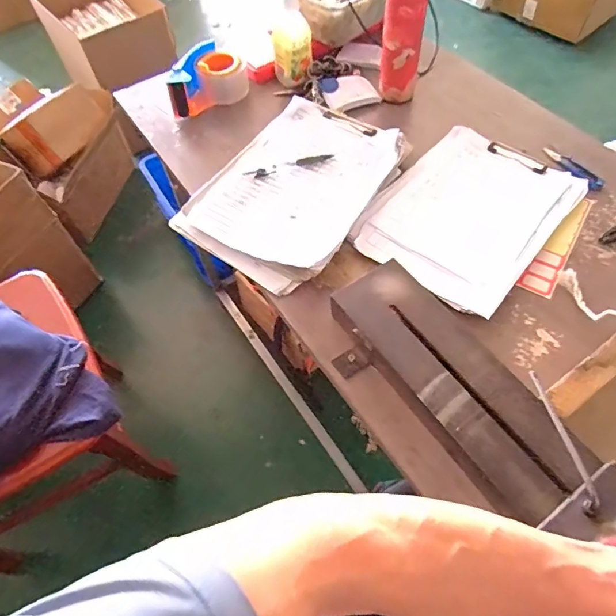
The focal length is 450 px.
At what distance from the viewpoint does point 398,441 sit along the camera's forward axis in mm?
505

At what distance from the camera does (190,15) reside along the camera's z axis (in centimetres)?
195.2

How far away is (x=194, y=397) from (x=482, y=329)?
0.885 metres

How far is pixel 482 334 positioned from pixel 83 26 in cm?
173.7

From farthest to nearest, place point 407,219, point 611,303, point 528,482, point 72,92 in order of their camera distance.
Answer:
point 72,92 → point 407,219 → point 611,303 → point 528,482

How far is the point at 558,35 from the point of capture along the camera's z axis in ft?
6.024

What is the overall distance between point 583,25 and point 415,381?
2006 millimetres

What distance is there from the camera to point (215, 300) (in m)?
1.362

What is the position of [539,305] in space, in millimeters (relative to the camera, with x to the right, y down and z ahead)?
(297, -3, 574)

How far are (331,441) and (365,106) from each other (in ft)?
2.482

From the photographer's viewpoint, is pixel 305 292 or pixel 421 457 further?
pixel 305 292

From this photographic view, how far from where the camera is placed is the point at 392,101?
793 mm

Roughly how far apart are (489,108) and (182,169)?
0.552 metres

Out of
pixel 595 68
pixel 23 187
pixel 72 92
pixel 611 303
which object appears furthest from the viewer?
pixel 595 68

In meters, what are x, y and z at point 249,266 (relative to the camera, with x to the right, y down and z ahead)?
(-0.080, -0.056, 0.614)

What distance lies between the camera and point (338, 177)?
2.198ft

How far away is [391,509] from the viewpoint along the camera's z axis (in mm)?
288

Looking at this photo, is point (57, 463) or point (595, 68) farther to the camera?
point (595, 68)

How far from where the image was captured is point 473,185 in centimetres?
67.1

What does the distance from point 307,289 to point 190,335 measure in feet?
2.656

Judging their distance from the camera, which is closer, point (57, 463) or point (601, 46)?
point (57, 463)

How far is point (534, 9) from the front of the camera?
1840 mm

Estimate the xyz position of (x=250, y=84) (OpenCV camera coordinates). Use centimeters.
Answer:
(-10.8, -41.5, 83.4)
